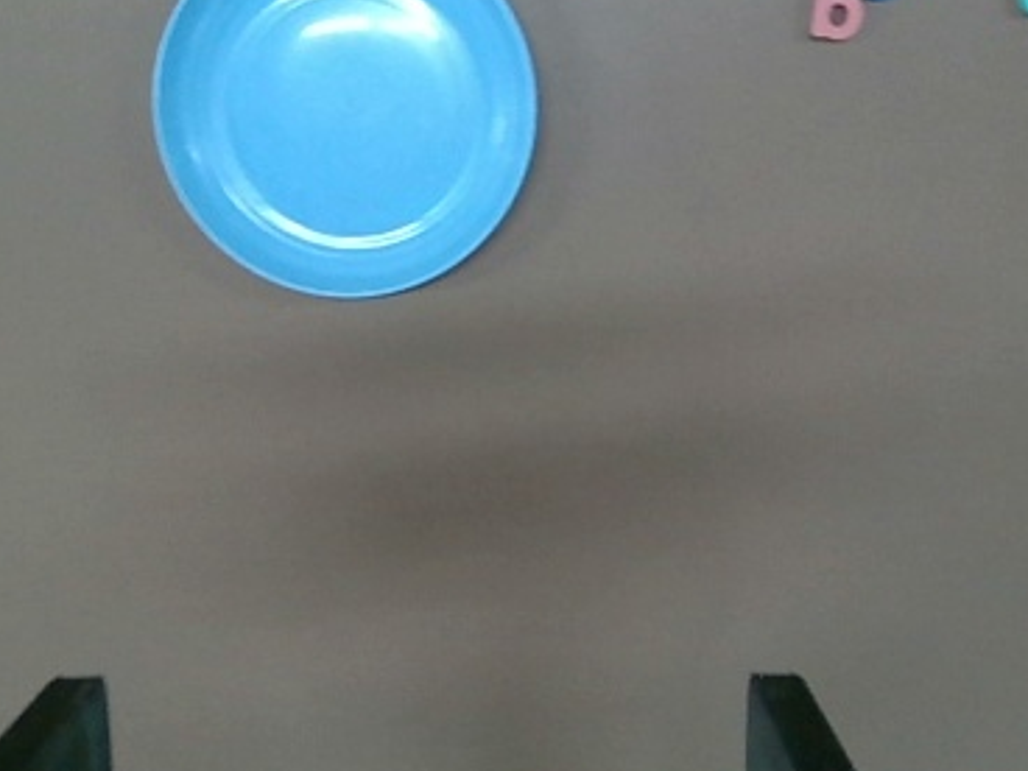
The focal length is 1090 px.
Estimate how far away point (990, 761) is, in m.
0.651
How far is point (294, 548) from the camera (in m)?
0.632
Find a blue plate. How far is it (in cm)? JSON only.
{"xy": [344, 74], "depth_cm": 57.2}
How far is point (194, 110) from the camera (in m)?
0.570
